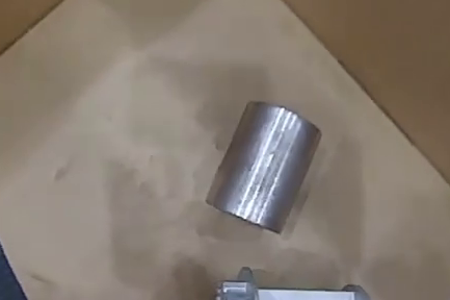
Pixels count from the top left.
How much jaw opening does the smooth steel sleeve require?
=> 3.7 centimeters
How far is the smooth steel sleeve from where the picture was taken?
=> 21.9 centimeters
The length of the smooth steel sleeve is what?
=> 5.2 centimeters
